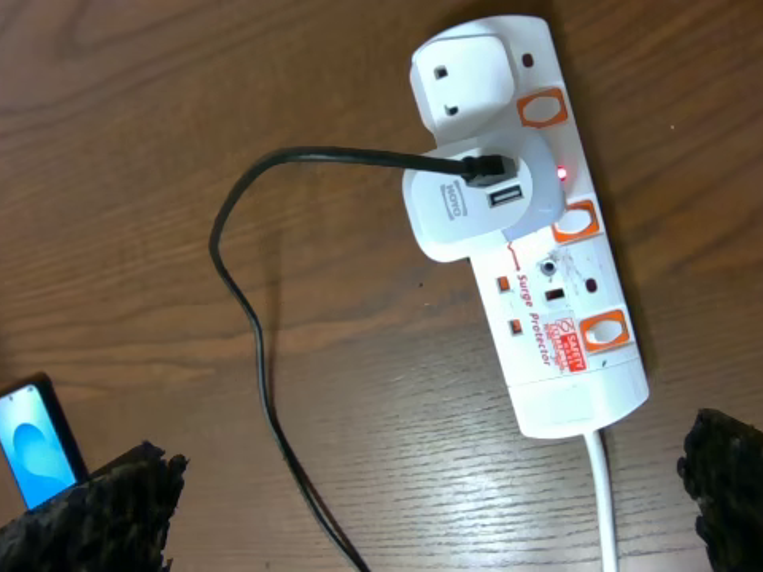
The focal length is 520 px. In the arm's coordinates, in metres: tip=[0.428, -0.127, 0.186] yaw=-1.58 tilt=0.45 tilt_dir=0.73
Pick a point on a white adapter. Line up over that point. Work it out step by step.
White adapter: at (469, 220)
Going straight down, the gripper lands at: (515, 322)
Gap right in the picture ≈ -0.016 m
Gap up in the picture ≈ 0.049 m
Picture right, in the arm's axes = (cos(yaw), sin(yaw)) = (cos(-1.58), sin(-1.58)) = (-0.009, -1.000)
Picture up, in the arm's axes = (-sin(yaw), cos(yaw)) = (1.000, -0.009)
Move = gap right · picture right + gap up · picture up = -0.016 · (-0.009, -1.000) + 0.049 · (1.000, -0.009) = (0.049, 0.016) m
New position = tip + move = (0.428, -0.127) + (0.049, 0.016) = (0.477, -0.111) m
Length of the move = √(0.049² + 0.016²) = 0.052 m
Lined up before the move (within 0.02 m)? 0.052 ≥ 0.02, so no
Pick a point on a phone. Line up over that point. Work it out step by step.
Phone: at (24, 412)
Going straight down, the gripper lands at: (515, 322)
Gap right in the picture ≈ -0.383 m
Gap up in the picture ≈ -0.101 m
Picture right, in the arm's axes = (cos(yaw), sin(yaw)) = (cos(-1.58), sin(-1.58)) = (-0.009, -1.000)
Picture up, in the arm's axes = (-sin(yaw), cos(yaw)) = (1.000, -0.009)
Move = gap right · picture right + gap up · picture up = -0.383 · (-0.009, -1.000) + (-0.101) · (1.000, -0.009) = (-0.098, 0.384) m
New position = tip + move = (0.428, -0.127) + (-0.098, 0.384) = (0.330, 0.257) m
Length of the move = √((-0.098)² + 0.384²) = 0.396 m
Lined up before the move (within 0.02 m)? 0.396 ≥ 0.02, so no
